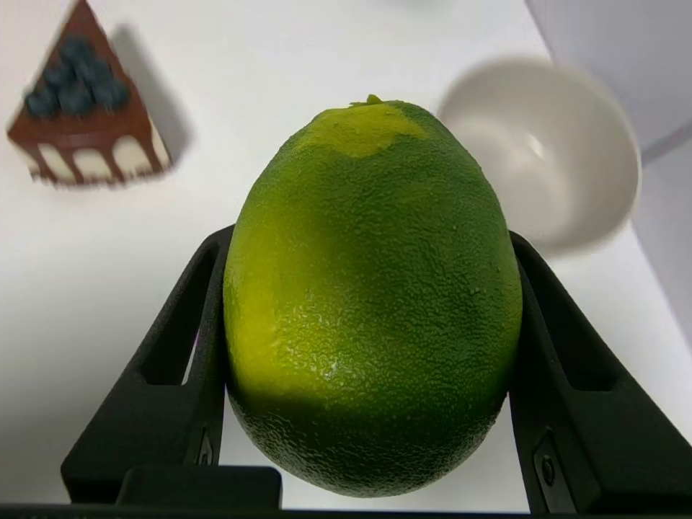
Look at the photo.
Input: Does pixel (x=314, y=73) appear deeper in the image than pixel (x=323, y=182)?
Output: yes
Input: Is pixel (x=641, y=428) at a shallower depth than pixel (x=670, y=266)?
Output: yes
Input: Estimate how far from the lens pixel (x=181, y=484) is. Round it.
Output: ~0.06 m
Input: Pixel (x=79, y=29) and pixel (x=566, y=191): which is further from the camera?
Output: pixel (x=566, y=191)
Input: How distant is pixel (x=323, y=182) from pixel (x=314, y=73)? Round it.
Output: ~0.26 m
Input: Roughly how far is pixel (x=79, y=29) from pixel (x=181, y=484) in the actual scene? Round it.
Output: ~0.26 m
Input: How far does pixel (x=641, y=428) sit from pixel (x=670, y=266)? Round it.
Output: ~0.29 m
